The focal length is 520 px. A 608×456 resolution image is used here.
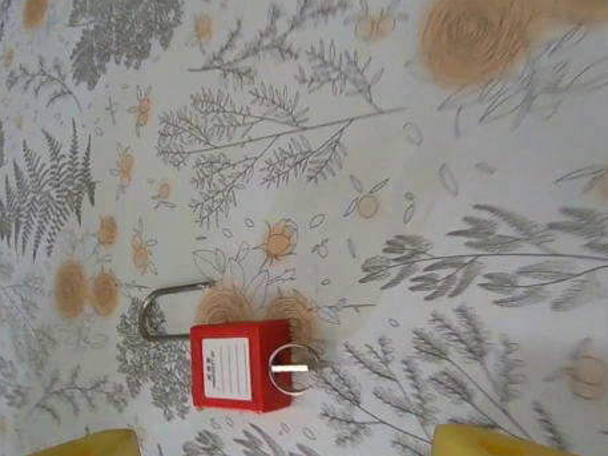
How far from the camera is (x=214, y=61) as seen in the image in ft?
0.925

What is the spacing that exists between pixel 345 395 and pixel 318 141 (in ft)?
0.366

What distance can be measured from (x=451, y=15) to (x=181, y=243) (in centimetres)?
17.2

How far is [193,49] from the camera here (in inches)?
11.55

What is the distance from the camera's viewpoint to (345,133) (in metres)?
0.229

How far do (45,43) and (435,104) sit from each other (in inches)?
12.96

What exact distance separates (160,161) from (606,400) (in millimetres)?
244

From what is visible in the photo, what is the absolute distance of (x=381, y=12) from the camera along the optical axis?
0.224 metres

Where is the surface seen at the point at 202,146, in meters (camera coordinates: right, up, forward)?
(-0.055, 0.044, 0.281)

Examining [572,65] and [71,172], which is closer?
[572,65]

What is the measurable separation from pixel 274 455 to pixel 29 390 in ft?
0.758

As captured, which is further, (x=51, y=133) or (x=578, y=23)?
(x=51, y=133)

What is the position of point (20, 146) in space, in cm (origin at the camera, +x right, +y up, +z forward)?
(-22.7, 6.5, 40.6)

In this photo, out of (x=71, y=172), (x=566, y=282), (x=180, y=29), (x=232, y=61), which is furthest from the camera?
(x=71, y=172)

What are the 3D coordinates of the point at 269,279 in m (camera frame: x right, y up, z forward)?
(-0.017, -0.025, 0.245)

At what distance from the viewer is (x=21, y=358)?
1.234 ft

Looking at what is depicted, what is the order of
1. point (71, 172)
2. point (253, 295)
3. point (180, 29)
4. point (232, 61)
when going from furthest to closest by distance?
point (71, 172), point (180, 29), point (232, 61), point (253, 295)

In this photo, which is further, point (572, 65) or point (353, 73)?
point (353, 73)

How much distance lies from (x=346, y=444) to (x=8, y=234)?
33.2 centimetres

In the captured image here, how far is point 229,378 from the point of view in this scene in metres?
0.226

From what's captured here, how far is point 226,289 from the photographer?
0.260m

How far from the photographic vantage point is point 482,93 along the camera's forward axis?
196 mm

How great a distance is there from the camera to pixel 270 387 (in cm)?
21.9
